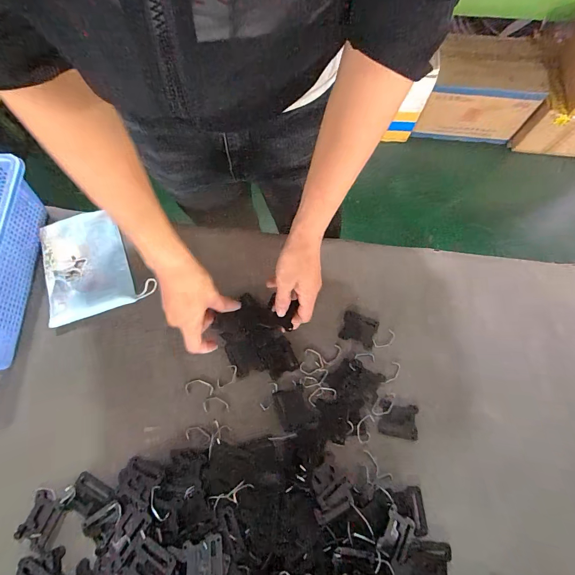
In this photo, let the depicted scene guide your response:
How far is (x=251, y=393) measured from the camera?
1.425ft

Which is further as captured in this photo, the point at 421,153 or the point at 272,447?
the point at 421,153

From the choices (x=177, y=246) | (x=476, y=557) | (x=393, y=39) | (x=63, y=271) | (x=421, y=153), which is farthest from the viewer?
(x=421, y=153)

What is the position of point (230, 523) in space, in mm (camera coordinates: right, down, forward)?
(-66, 273, 370)

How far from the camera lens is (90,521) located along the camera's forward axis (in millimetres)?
384

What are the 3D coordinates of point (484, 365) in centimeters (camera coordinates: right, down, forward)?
(29.0, 11.4, 46.9)

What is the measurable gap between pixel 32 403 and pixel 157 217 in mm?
324

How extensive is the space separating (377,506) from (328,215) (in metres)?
0.35

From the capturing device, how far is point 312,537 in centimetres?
36.5

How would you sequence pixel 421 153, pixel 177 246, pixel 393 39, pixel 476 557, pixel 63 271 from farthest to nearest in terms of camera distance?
pixel 421 153 > pixel 63 271 > pixel 476 557 > pixel 177 246 > pixel 393 39

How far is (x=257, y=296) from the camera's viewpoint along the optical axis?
474 mm

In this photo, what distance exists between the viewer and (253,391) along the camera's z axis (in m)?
0.44

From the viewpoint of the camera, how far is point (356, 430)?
1.381ft

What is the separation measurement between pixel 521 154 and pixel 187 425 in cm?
165.8

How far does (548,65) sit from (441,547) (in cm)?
159.5

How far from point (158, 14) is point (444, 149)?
1415mm

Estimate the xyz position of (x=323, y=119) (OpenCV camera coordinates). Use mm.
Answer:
(38, -178, 339)

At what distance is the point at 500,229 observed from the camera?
1.31 metres

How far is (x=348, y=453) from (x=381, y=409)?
71 mm

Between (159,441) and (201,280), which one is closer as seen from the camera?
(201,280)

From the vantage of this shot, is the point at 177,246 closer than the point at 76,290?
Yes

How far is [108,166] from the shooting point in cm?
30.1

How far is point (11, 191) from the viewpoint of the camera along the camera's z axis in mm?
421
